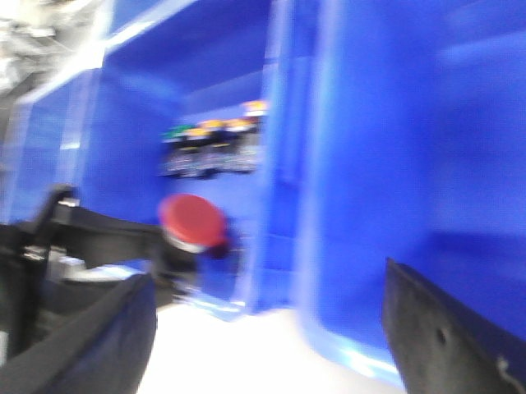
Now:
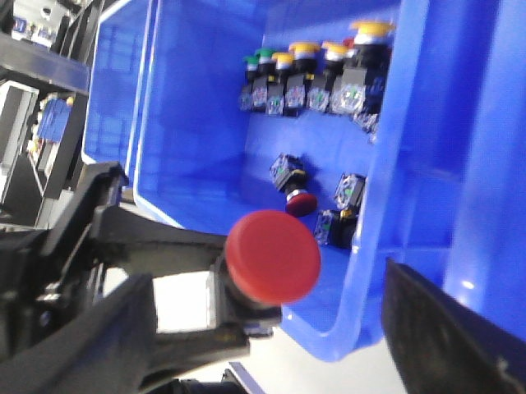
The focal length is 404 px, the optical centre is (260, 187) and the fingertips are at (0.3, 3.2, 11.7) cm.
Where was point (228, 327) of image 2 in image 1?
[164, 277]
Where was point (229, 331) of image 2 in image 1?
[164, 278]
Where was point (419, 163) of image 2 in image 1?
[286, 177]
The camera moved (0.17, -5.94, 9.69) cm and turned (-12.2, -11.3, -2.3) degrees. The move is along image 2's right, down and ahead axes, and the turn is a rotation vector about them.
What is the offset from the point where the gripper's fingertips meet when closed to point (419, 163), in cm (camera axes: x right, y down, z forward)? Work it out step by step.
Same point in image 1: (286, 177)
Lens distortion: small
With the camera's turn undone = (286, 177) rotated by (12.2, 11.3, 2.3) degrees = (373, 90)
Shift in y = 90 - 163 = -73 px
Pixels from centre = 90 - 187 = -97 px
Depth = (focal length · move down - pixels from centre · move ahead) / shift = (404 · (-5.94) - (-97) · 9.69) / (-73) = (-2399.76 - (-939.93)) / (-73) = -1459.83 / (-73) = 20.0 cm
Right of the camera = (x - centre x) · depth / focal length = (419 - 260) · 20.0 / 404 = 7.9 cm
Down from the camera = (y - centre y) · depth / focal length = (163 - 187) · 20.0 / 404 = -1.2 cm
Offset = (right, down, depth) - fingertips = (7.9, -1.2, 20.0) - (0.3, 3.2, 11.7) = (7.6, -4.4, 8.3) cm
Is that point where the fingertips would close? no
